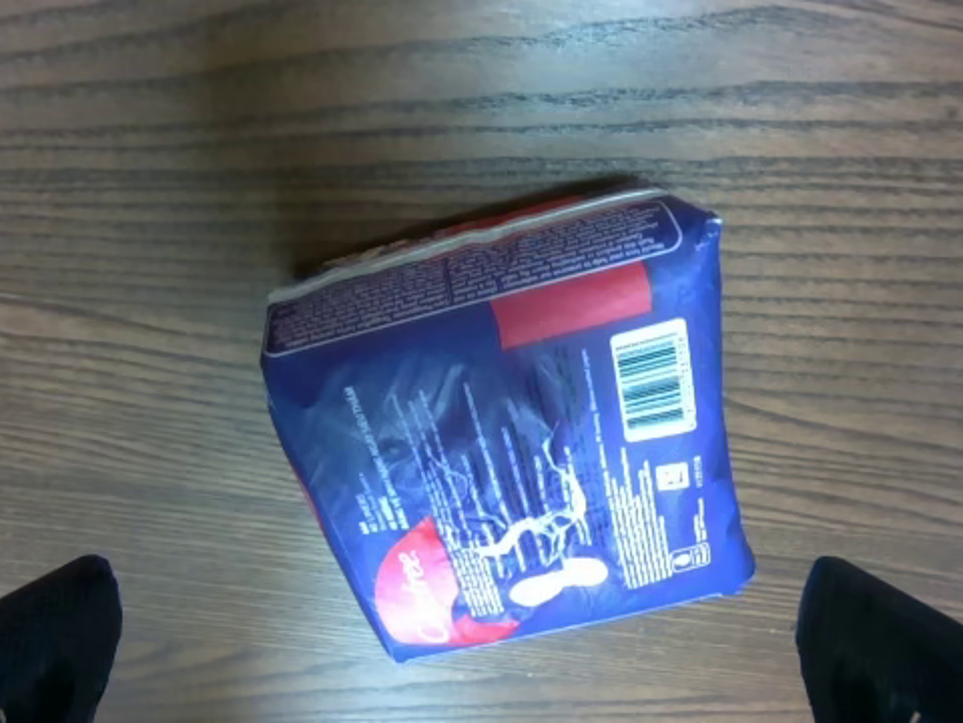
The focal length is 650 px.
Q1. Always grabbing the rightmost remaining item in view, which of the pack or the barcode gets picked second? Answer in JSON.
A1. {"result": "the pack"}

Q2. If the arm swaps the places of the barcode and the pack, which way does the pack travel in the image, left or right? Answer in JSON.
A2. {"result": "right"}

